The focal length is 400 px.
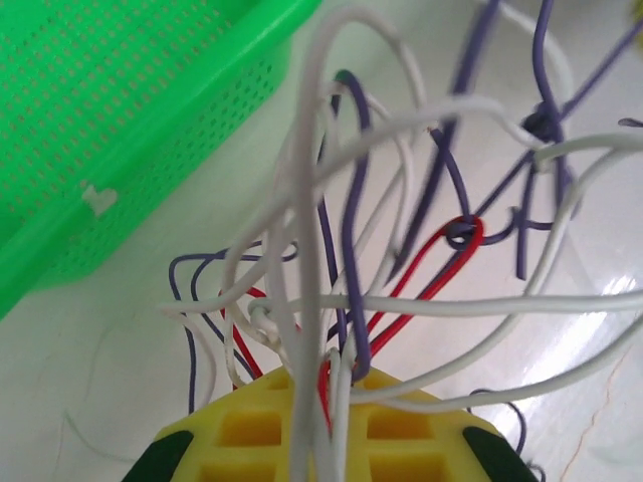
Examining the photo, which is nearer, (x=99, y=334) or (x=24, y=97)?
(x=99, y=334)

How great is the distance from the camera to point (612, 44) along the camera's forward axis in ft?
0.72

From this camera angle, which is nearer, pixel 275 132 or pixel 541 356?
pixel 541 356

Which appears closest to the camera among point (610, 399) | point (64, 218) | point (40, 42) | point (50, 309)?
point (64, 218)

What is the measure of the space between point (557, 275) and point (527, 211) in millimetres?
36

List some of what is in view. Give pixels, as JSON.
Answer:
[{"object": "white cable", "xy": [301, 201]}, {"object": "red cable", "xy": [462, 258]}]

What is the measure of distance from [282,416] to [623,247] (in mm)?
211

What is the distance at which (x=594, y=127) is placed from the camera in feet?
0.70

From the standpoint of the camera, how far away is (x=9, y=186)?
22.5cm

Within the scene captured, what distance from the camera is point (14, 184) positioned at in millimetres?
225

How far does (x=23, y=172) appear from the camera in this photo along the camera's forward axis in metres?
0.23

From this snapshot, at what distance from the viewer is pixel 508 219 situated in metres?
0.21

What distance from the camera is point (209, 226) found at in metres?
0.22

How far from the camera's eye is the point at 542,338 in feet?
0.65

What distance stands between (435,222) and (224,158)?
0.401 feet

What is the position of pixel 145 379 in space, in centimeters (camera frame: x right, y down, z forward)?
(-9.3, 7.3, 20.7)

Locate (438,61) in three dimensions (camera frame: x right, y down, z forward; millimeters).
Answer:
(67, -102, 225)

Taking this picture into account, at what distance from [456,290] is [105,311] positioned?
189 mm
